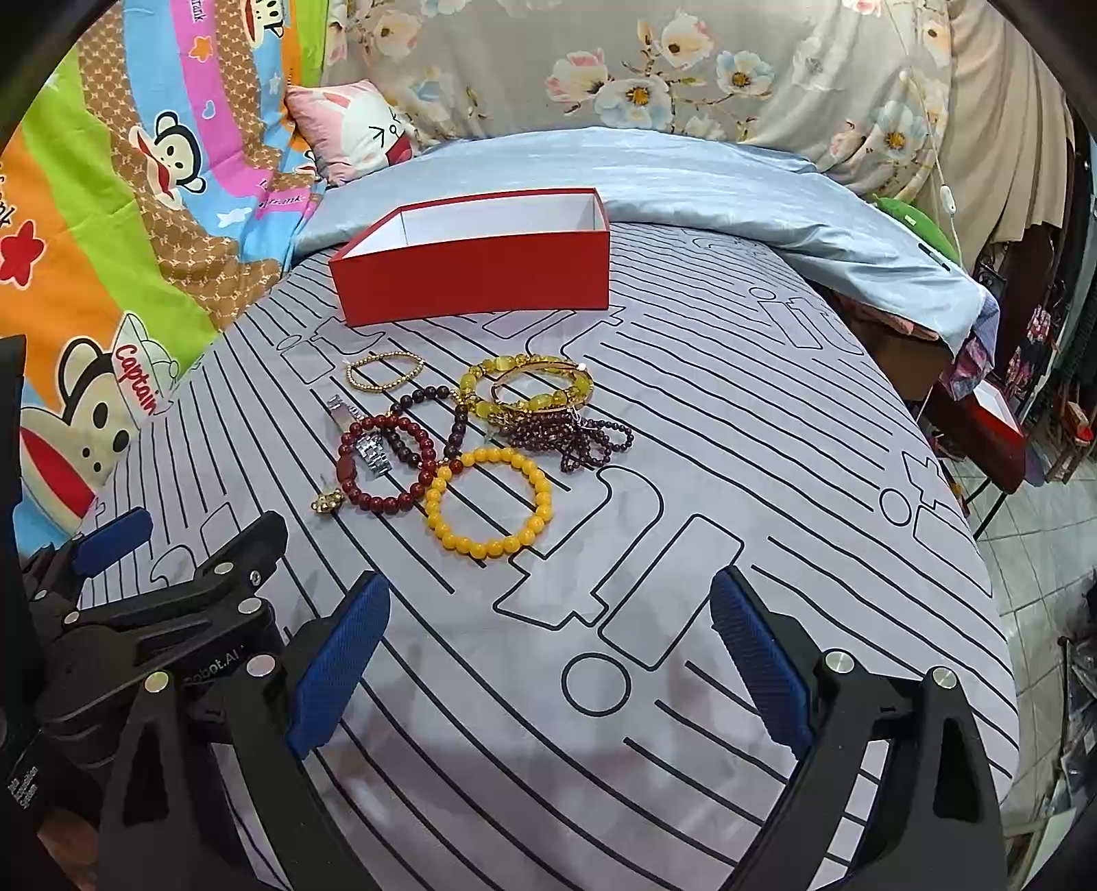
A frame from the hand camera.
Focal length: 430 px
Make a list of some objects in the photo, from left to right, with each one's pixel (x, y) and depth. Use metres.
1. red bead bracelet: [345, 466], 0.213 m
2. silver wristwatch: [370, 447], 0.227 m
3. dark brown bead bracelet: [452, 450], 0.222 m
4. yellow bead bracelet: [542, 513], 0.191 m
5. red box: [545, 249], 0.282 m
6. gold bangle: [576, 396], 0.248 m
7. light blue blanket: [836, 240], 0.433 m

